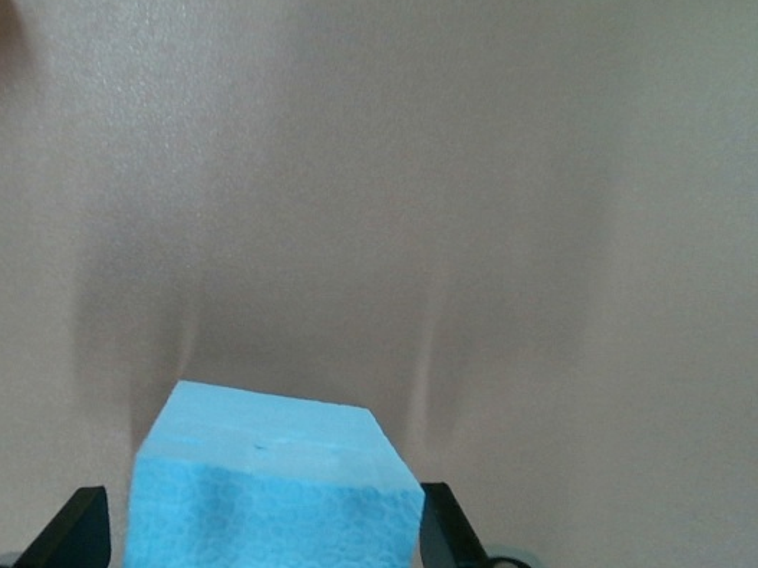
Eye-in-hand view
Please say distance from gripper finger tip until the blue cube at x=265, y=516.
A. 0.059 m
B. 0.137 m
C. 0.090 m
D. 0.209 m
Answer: A
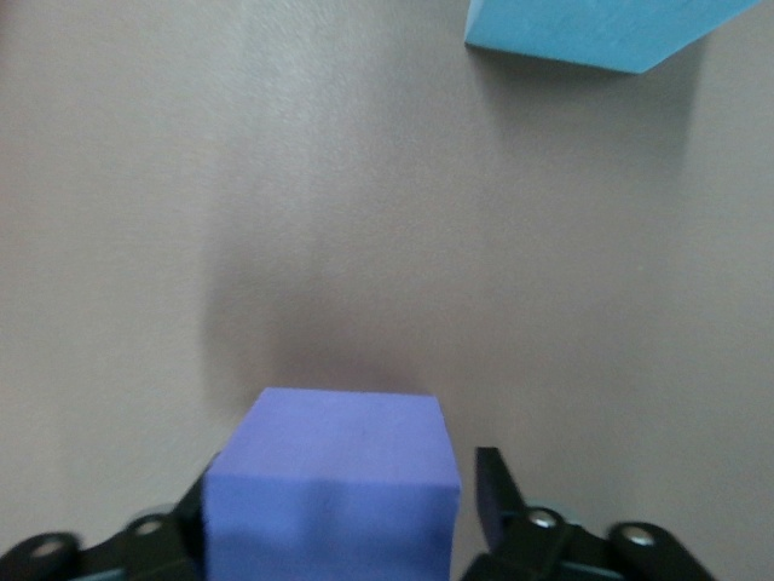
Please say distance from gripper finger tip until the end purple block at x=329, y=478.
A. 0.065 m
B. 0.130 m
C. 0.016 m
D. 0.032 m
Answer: A
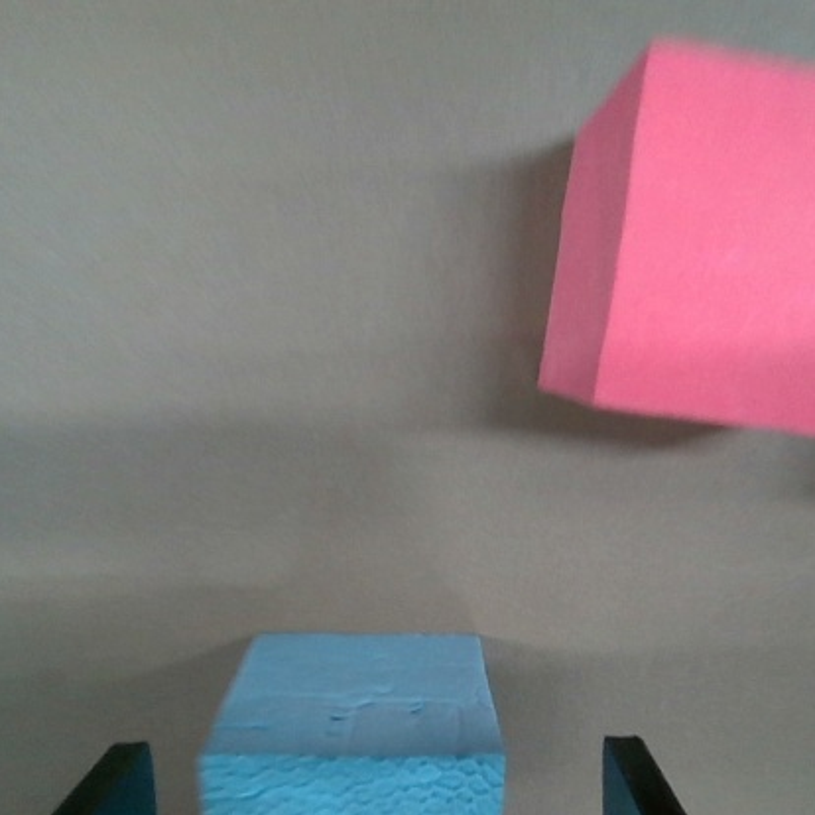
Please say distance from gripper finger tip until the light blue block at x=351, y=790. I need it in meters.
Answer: 0.020 m
